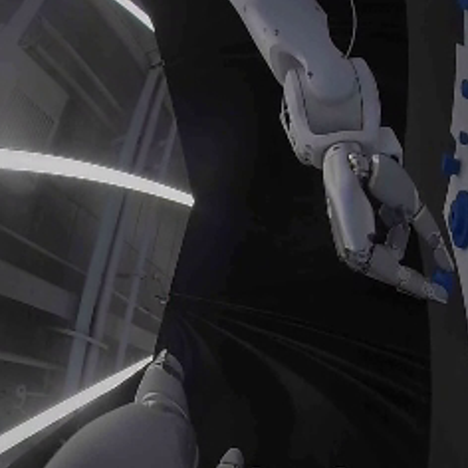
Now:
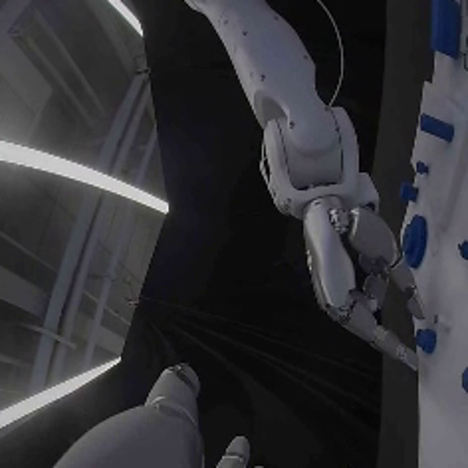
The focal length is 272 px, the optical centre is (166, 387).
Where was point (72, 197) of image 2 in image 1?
[96, 199]
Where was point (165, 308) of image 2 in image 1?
[196, 303]
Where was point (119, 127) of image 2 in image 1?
[138, 125]
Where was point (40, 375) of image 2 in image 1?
[74, 378]
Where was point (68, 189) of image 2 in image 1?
[91, 191]
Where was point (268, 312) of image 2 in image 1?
[302, 300]
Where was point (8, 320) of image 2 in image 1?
[40, 325]
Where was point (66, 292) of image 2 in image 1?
[96, 294]
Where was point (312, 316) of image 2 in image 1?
[348, 301]
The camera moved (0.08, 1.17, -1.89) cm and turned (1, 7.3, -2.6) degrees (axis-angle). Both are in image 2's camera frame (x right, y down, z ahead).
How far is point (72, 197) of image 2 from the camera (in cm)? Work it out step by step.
Match in image 1: (96, 199)
Lens distortion: too large to triangulate
Estimated depth ≈ 227.5 cm
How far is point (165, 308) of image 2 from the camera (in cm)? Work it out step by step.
Match in image 1: (196, 303)
Lens distortion: too large to triangulate
Estimated depth ≈ 136.2 cm
